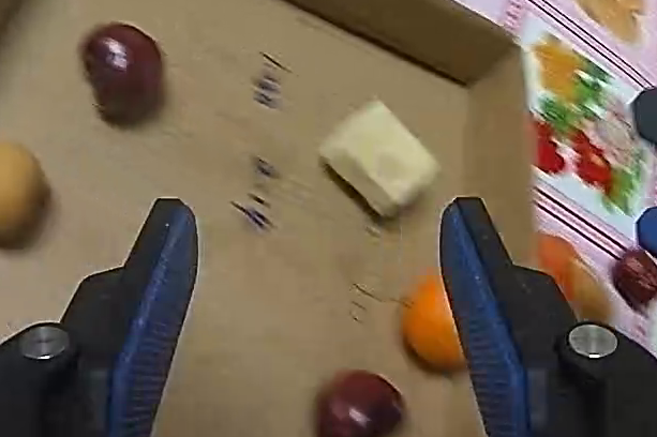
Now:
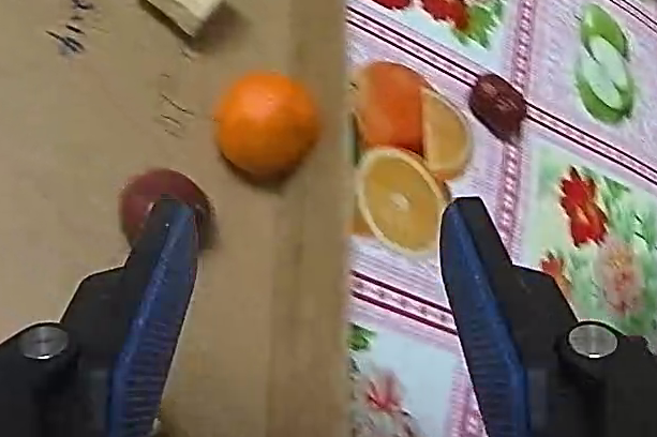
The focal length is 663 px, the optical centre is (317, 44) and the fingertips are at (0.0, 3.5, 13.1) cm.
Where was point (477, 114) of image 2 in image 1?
[619, 287]
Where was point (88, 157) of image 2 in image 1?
[277, 348]
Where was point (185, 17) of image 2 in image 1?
[379, 197]
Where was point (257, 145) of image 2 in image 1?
[446, 340]
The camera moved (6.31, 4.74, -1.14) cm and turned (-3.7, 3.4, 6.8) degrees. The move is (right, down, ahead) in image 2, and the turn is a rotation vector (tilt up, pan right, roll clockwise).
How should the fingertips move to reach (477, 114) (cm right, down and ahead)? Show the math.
Same point in image 1: (619, 287)
Lens distortion: too large to triangulate
Depth by eye ≈ 30.6 cm
Right of the camera ≈ 7.6 cm
Down from the camera ≈ 3.3 cm
From the fingertips = (right, down, depth) - fingertips = (7.6, 3.3, 30.6) - (0.0, 3.5, 13.1) = (7.6, -0.2, 17.5) cm
Between the fingers? no
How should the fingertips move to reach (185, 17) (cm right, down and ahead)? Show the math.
Same point in image 1: (379, 197)
Lens distortion: small
Corrected for the turn = (379, 197) rotated by (3.7, -3.4, -6.8) degrees = (354, 146)
Shift in x = 354 - 185 = 169 px
Pixels from centre = 354 - 317 = 37 px
Depth = (focal length × move right - pixels from centre × move ahead) / shift = (663 × 6.31 - 37 × (-1.14)) / 169 = (4183.53 - (-42.18)) / 169 = 4225.71 / 169 = 25.0 cm
Right of the camera = (x - centre x) × depth / focal length = (185 - 317) × 25.0 / 663 = -5.0 cm
Down from the camera = (y - centre y) × depth / focal length = (17 - 44) × 25.0 / 663 = -1.0 cm
From the fingertips = (right, down, depth) - fingertips = (-5.0, -1.0, 25.0) - (0.0, 3.5, 13.1) = (-5.0, -4.5, 11.9) cm
Between the fingers? no
